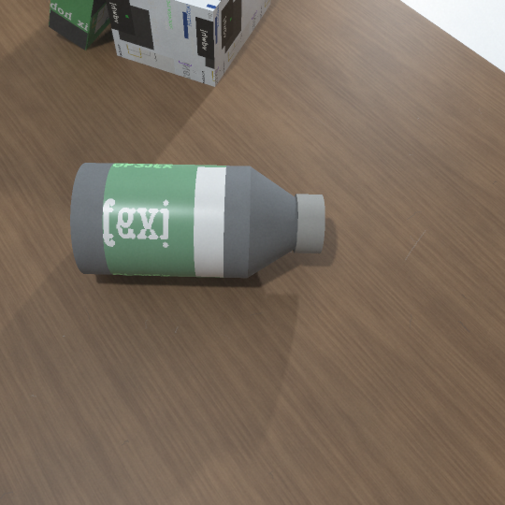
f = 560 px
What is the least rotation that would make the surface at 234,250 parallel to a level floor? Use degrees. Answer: 62 deg
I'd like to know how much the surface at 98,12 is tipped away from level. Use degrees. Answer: 68 deg
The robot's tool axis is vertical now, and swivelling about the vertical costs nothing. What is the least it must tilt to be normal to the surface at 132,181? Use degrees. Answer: 5 deg
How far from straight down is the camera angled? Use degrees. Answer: 31 deg
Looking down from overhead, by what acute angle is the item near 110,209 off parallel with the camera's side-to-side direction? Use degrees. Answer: 0 deg
